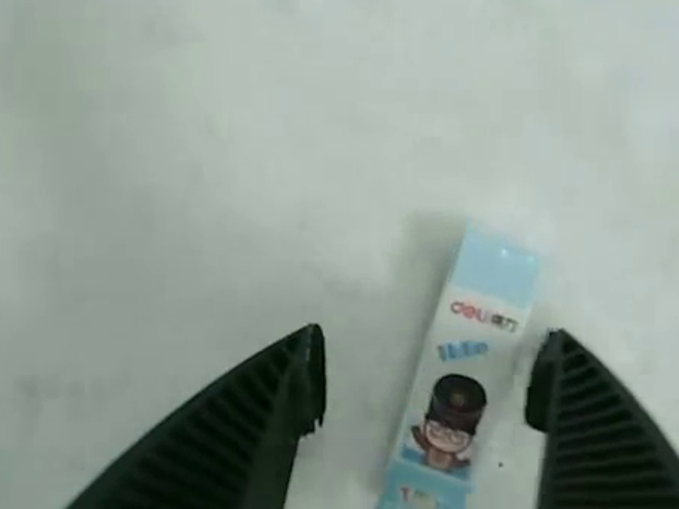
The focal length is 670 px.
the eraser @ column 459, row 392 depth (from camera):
0.145 m
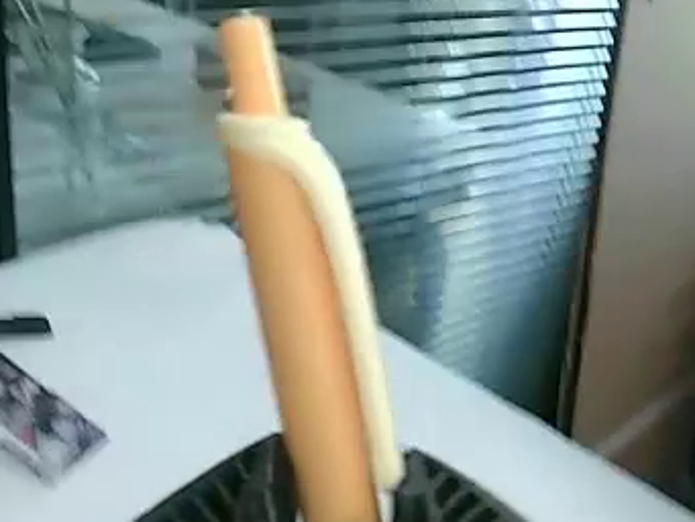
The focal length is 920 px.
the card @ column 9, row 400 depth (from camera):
0.482 m
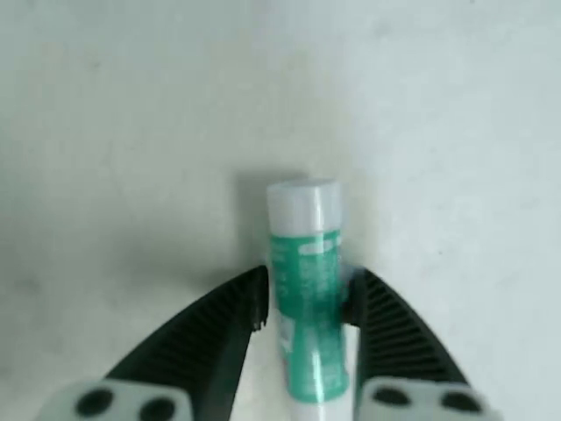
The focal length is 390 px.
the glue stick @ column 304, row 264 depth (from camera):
0.128 m
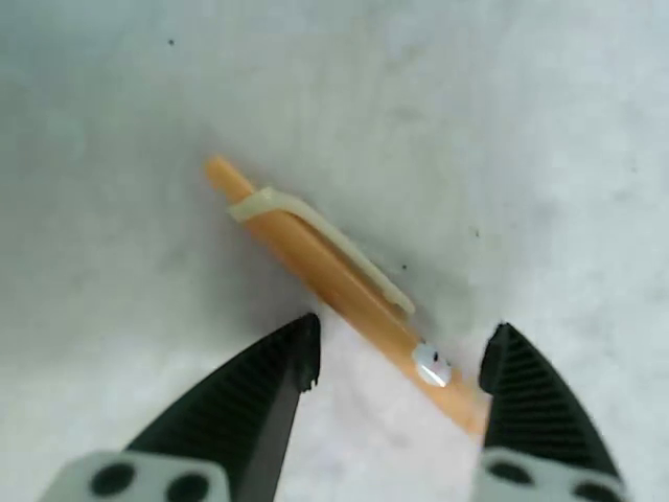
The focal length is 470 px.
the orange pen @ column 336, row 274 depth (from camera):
0.133 m
